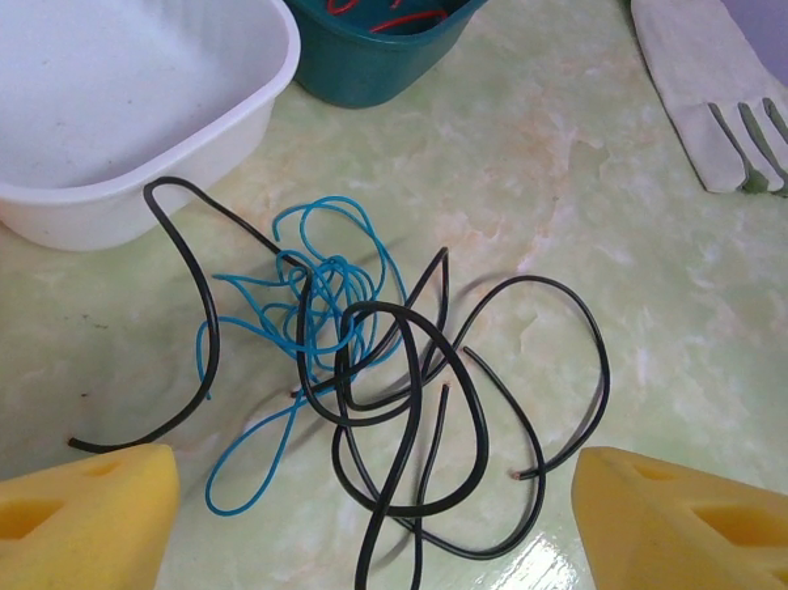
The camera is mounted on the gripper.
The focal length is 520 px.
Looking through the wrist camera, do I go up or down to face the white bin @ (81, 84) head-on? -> up
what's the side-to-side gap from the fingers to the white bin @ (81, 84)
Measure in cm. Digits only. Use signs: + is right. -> -15.7
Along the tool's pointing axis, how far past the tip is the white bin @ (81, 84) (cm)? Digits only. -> 21.4
